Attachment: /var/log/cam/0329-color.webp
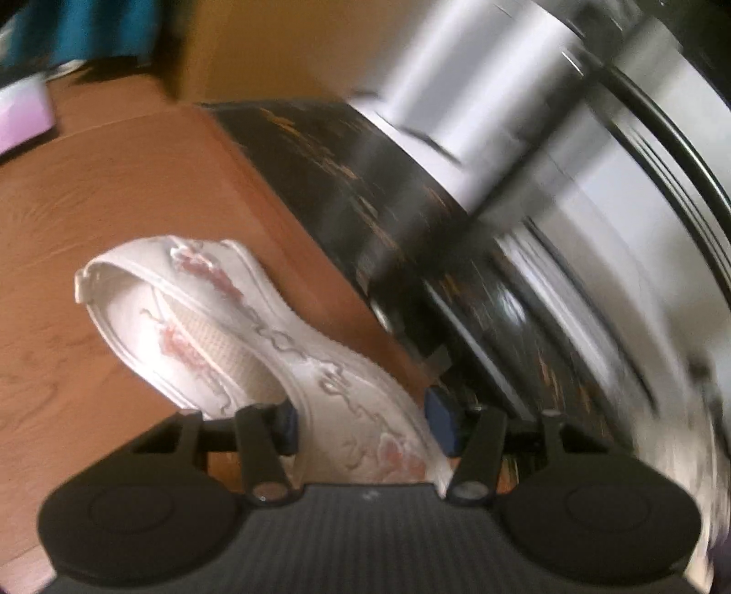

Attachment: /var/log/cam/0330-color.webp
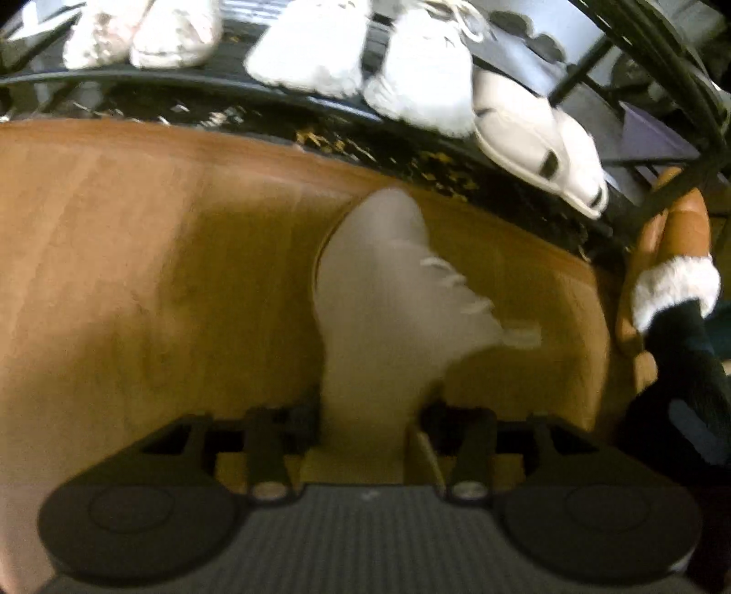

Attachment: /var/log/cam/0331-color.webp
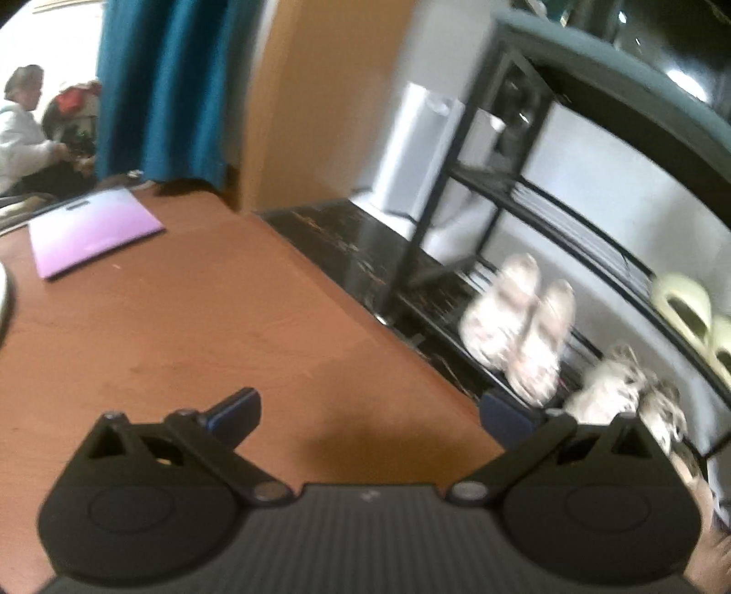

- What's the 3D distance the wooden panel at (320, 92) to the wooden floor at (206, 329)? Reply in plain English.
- The direct distance between the wooden panel at (320, 92) and the wooden floor at (206, 329) works out to 20.4 inches.
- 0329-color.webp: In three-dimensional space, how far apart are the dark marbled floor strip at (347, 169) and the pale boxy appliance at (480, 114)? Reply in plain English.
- The distance from the dark marbled floor strip at (347, 169) to the pale boxy appliance at (480, 114) is 11.6 inches.
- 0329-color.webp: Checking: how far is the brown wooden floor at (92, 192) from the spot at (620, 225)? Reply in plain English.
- The brown wooden floor at (92, 192) and the spot at (620, 225) are 66.8 inches apart.
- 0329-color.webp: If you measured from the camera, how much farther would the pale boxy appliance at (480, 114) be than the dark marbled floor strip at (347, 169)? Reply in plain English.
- The difference in camera distance, the pale boxy appliance at (480, 114) minus the dark marbled floor strip at (347, 169), is 3.6 inches.
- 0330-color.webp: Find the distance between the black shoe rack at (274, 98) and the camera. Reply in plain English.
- The estimated depth of the black shoe rack at (274, 98) from the camera is 8.9 inches.
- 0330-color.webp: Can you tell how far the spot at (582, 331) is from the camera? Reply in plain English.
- The spot at (582, 331) appears at a camera distance of 13.2 inches.
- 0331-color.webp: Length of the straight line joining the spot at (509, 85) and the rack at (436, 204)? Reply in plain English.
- The spot at (509, 85) and the rack at (436, 204) are 41.2 inches apart.
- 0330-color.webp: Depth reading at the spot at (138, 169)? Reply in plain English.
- The spot at (138, 169) sits 8.5 inches from the camera.
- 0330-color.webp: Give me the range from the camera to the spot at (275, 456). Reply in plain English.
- The distance between the lens and the spot at (275, 456) is 2.9 inches.
